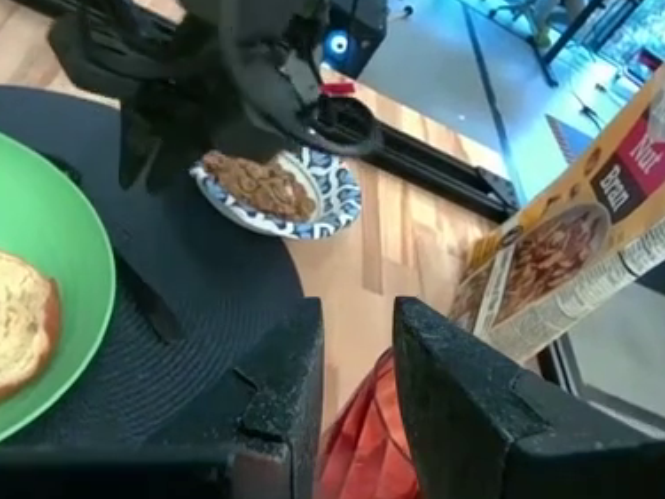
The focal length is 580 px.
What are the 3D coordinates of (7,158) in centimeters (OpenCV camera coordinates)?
(-22.7, -6.3, 39.3)

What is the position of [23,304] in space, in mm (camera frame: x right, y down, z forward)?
(-182, 32, 334)

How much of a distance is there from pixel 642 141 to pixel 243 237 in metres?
0.350

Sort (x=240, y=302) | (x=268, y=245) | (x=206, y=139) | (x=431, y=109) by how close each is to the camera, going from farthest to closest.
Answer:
(x=431, y=109) → (x=268, y=245) → (x=240, y=302) → (x=206, y=139)

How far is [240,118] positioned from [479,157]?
23.16 inches

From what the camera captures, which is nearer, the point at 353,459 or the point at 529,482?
the point at 529,482

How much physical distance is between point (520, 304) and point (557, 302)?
0.132 feet

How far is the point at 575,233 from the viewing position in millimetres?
498

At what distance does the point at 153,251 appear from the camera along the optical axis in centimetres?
44.9

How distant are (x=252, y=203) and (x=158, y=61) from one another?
0.632ft

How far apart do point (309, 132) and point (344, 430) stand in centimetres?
18.0

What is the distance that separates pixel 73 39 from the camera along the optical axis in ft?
1.007

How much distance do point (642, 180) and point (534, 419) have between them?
1.521ft

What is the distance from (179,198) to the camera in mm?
501

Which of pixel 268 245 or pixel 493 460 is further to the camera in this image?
pixel 268 245

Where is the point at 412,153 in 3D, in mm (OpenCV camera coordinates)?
(101, -123, 743)

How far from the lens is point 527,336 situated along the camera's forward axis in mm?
466

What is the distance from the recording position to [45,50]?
1.775 ft

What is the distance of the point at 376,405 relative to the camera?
0.330 meters

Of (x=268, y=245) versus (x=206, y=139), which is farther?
(x=268, y=245)

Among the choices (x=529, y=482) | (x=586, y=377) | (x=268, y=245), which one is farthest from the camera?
(x=586, y=377)

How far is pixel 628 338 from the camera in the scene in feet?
8.097

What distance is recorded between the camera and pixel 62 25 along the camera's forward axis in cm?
31.6
